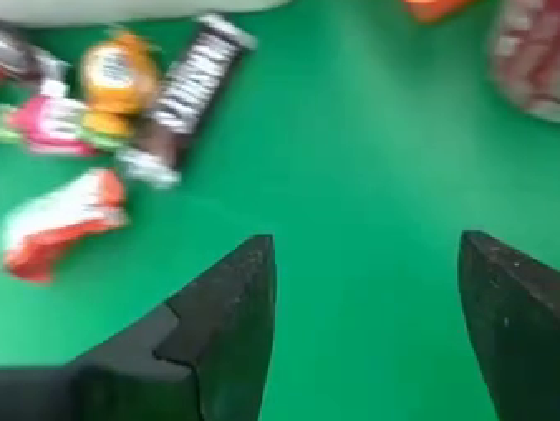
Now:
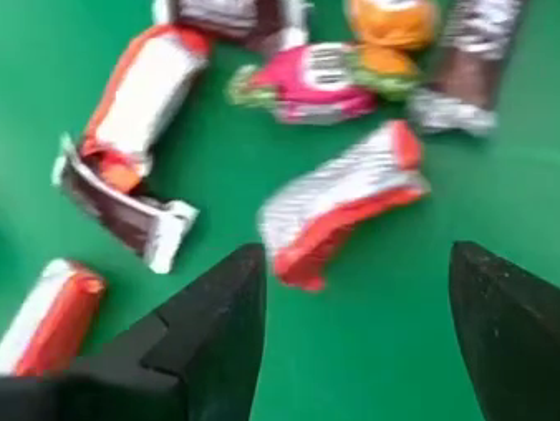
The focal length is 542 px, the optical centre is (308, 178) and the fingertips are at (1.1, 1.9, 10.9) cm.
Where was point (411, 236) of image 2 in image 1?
[112, 254]
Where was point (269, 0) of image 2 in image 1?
[30, 56]
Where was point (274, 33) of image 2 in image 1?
[35, 79]
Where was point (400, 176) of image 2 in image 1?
[101, 210]
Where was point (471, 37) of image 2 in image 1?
[167, 114]
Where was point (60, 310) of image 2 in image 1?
out of view
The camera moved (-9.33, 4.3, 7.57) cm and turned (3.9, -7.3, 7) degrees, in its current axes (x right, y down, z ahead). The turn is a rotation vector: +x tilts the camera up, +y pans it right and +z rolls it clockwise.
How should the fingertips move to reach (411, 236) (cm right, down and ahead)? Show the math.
Same point in image 1: (112, 254)
Lens distortion: small
Without the rotation = (112, 254) rotated by (-3.9, 7.3, -7) degrees = (197, 307)
Parallax in x = 197 - 411 = -214 px
Pixels from centre = 197 - 308 = -111 px
Depth = (focal length · move right - pixels from centre · move ahead) / parallax = (542 · (-9.33) - (-111) · 7.57) / (-214) = (-5056.86 - (-840.27)) / (-214) = -4216.59 / (-214) = 19.7 cm
Right of the camera = (x - centre x) · depth / focal length = (411 - 308) · 19.7 / 542 = 3.7 cm
Down from the camera = (y - centre y) · depth / focal length = (236 - 178) · 19.7 / 542 = 2.1 cm
Offset = (right, down, depth) - fingertips = (3.7, 2.1, 19.7) - (1.1, 1.9, 10.9) = (2.6, 0.2, 8.8) cm
Is that point where the fingertips would close? no
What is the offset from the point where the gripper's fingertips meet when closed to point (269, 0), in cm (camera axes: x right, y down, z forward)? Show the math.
Same point in image 1: (30, 56)
Lens distortion: small
Without the rotation = (30, 56) rotated by (-3.9, 7.3, -7) degrees = (105, 128)
Parallax in x = 105 - 269 = -164 px
Pixels from centre = 105 - 308 = -203 px
Depth = (focal length · move right - pixels from centre · move ahead) / parallax = (542 · (-9.33) - (-203) · 7.57) / (-164) = (-5056.86 - (-1536.71)) / (-164) = -3520.15 / (-164) = 21.5 cm
Right of the camera = (x - centre x) · depth / focal length = (269 - 308) · 21.5 / 542 = -1.5 cm
Down from the camera = (y - centre y) · depth / focal length = (0 - 178) · 21.5 / 542 = -7.1 cm
Offset = (right, down, depth) - fingertips = (-1.5, -7.1, 21.5) - (1.1, 1.9, 10.9) = (-2.6, -9.0, 10.6) cm
Is that point where the fingertips would close? no
